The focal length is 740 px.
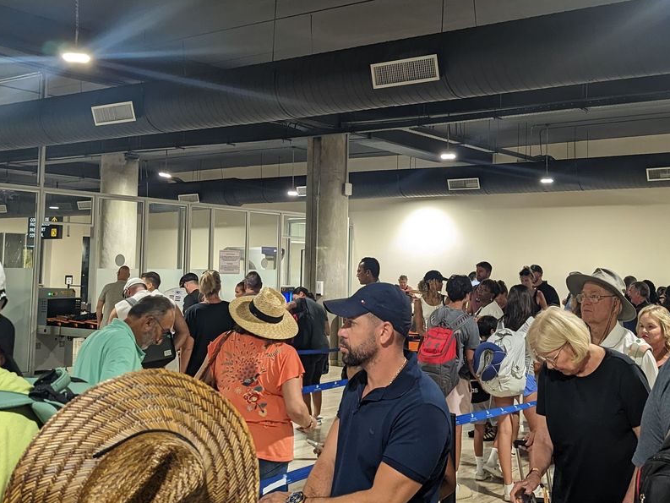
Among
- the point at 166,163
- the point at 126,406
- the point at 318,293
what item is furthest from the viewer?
the point at 166,163

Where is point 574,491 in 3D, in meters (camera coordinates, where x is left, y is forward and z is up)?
(-0.92, 2.79, -0.92)

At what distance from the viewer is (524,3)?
7458mm

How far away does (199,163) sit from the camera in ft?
66.2

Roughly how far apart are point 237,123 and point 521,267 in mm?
9455

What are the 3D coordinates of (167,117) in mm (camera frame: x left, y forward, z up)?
(1921, 8759, 1553)

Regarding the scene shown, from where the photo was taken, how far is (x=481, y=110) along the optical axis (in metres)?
10.00

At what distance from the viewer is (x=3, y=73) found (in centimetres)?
1149

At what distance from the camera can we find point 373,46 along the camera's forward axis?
7050 mm

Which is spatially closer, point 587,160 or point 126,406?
point 126,406

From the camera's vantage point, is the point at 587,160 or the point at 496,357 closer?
the point at 496,357

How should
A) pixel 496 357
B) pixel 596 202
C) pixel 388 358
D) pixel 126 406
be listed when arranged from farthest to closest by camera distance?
pixel 596 202 → pixel 496 357 → pixel 388 358 → pixel 126 406

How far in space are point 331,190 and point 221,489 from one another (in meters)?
11.6

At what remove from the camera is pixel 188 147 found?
603 inches

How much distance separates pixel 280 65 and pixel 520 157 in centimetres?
849

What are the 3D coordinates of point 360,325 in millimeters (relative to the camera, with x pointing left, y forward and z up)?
(-89, 2550, -252)

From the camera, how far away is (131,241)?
13.9 m

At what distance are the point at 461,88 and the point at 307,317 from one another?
2.59 metres

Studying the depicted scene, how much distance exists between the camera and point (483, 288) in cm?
793

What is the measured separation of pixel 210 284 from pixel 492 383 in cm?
279

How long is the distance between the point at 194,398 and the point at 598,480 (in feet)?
6.47

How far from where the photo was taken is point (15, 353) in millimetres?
10496

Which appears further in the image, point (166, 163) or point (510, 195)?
point (166, 163)
